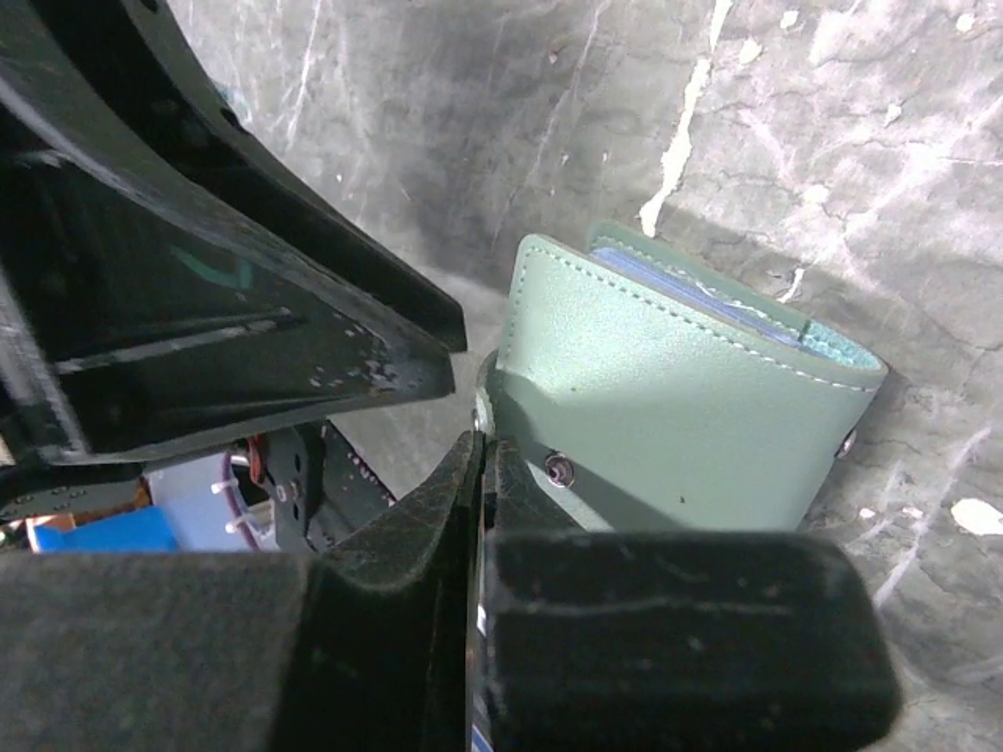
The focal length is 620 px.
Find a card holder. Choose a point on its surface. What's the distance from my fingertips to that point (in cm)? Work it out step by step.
Where the fingertips would meet: at (500, 441), depth ~ 14.9 cm
Card holder: at (666, 398), depth ~ 12.3 cm
Forward = object depth - fingertip depth = 12.3 - 14.9 = -2.6 cm
Right of the fingertips ~ 3.4 cm
Down from the fingertips ~ -1.1 cm
Distance = sqrt(forward**2 + right**2 + down**2) = sqrt((-2.6)**2 + 3.4**2 + (-1.1)**2) = 4.4 cm
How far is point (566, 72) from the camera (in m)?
0.155
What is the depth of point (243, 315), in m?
0.142
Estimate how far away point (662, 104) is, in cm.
13.7
